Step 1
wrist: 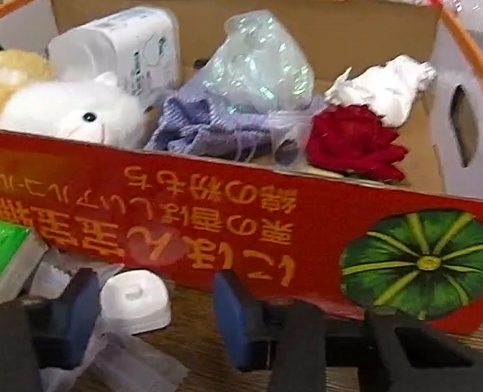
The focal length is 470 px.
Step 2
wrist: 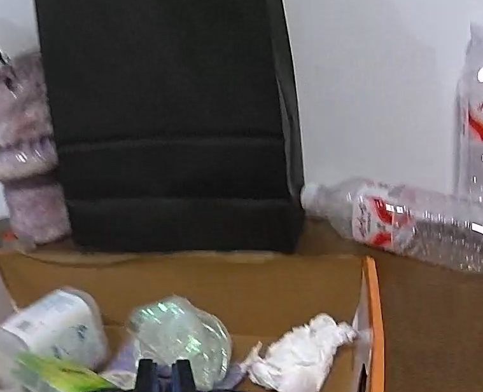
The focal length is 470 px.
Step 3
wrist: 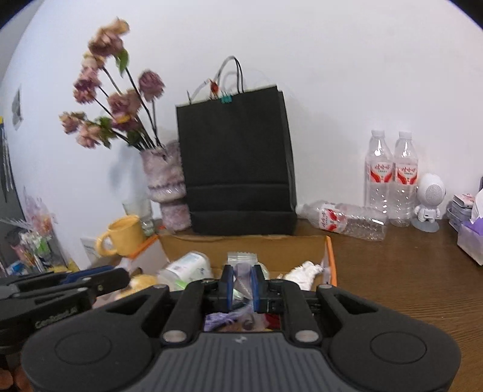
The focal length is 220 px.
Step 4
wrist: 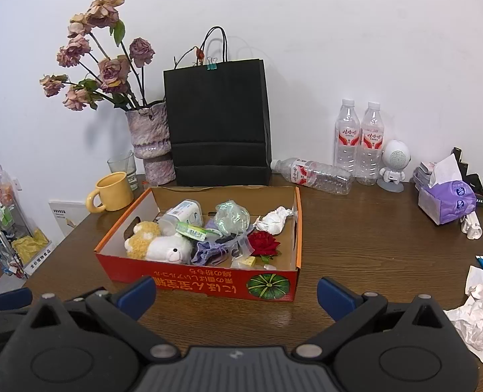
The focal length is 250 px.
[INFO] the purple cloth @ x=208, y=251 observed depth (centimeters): 38.5
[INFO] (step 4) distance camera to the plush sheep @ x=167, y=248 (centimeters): 39.1
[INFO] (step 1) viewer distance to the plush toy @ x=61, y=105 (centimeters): 22.2
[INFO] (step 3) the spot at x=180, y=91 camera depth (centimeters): 55.3
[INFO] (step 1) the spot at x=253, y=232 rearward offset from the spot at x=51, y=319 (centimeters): 7.6
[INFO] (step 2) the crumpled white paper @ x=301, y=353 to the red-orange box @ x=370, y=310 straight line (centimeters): 5.6
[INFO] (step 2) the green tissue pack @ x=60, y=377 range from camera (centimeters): 23.7
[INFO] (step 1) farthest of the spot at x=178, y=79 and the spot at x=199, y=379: spot at x=178, y=79
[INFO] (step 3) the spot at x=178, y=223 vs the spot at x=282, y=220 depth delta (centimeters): 12.7
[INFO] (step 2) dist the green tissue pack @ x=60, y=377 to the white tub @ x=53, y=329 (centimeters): 5.5
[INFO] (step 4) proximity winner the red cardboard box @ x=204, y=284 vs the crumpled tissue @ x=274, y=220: red cardboard box
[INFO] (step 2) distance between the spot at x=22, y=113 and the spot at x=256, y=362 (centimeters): 39.2
